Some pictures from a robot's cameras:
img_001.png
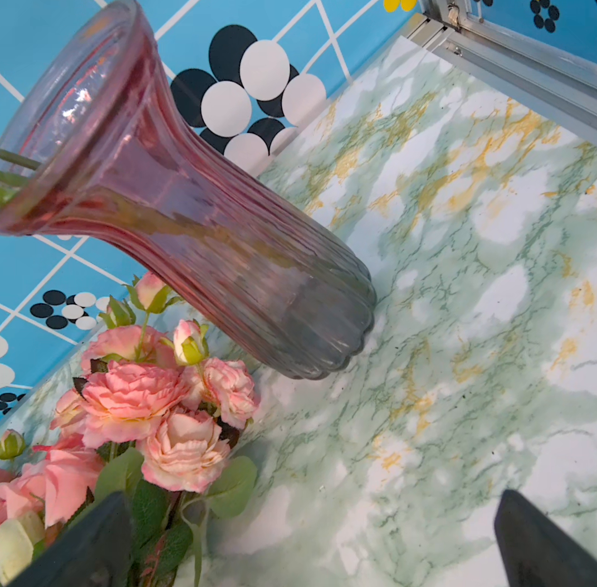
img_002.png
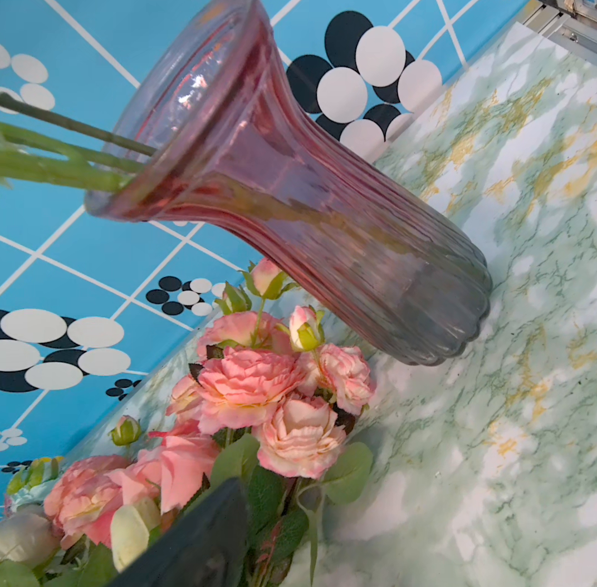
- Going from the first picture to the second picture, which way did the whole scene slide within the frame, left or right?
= right
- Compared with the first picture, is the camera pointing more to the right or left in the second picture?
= left
